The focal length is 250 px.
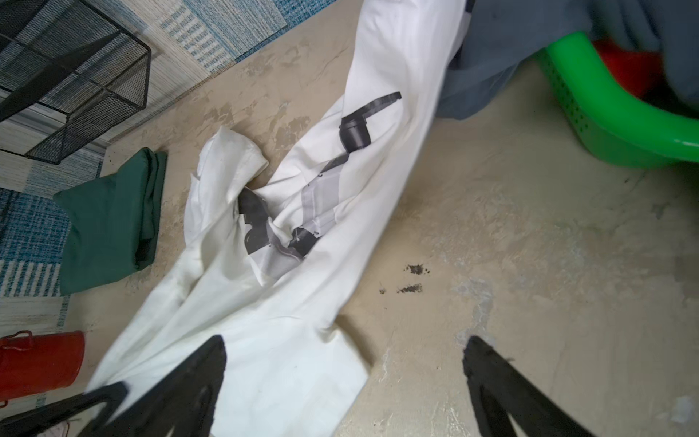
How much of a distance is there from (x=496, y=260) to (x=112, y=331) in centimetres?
60.9

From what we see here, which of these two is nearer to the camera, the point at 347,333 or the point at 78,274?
the point at 347,333

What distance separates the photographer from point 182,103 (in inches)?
20.62

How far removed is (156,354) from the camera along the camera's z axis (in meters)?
0.253

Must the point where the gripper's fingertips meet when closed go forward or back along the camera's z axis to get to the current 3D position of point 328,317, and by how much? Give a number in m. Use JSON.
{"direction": "forward", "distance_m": 0.142}

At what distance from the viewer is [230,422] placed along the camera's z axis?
283 millimetres

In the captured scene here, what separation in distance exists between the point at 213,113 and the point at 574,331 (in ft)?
1.849

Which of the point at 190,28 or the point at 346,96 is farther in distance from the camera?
the point at 190,28

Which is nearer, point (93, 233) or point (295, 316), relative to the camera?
point (295, 316)

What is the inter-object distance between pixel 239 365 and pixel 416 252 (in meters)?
0.229

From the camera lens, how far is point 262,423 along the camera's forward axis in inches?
10.48

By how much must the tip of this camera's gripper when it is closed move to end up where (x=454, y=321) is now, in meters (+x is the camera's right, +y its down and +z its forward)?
(0.095, 0.034, 0.117)

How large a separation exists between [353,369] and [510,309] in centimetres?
14.8

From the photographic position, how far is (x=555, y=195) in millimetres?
202

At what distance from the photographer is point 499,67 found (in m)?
0.165

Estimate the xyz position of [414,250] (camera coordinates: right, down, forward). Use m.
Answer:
(0.067, 0.031, 0.240)

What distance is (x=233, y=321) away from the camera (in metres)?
0.253

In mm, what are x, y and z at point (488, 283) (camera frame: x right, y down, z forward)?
(120, 53, 207)

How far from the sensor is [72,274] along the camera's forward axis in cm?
49.0

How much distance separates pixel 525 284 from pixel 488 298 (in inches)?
1.15

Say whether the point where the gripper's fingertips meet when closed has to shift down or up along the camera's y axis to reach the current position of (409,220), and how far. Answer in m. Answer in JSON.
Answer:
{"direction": "up", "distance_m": 0.046}

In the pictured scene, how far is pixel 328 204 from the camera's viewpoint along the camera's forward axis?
0.275m

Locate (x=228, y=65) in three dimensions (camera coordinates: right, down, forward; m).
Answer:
(-0.240, -0.290, 0.502)

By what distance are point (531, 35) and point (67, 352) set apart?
76.1 centimetres

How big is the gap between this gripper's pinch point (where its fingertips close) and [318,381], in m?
0.190

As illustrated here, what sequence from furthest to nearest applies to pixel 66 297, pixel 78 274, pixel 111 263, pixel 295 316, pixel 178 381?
pixel 66 297, pixel 78 274, pixel 111 263, pixel 295 316, pixel 178 381

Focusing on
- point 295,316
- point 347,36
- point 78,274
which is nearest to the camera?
point 295,316
